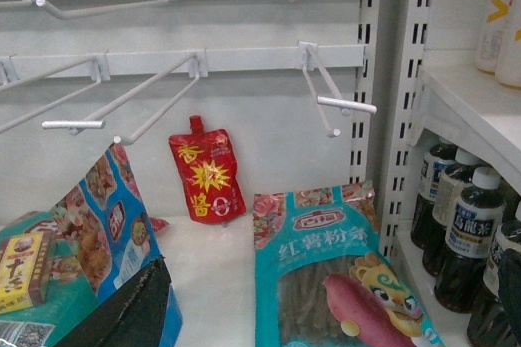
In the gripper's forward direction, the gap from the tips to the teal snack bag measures 231 millimetres.
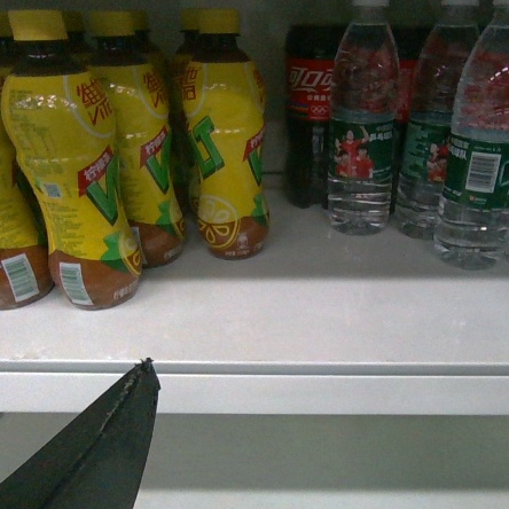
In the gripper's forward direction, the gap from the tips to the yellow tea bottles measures 224 millimetres.
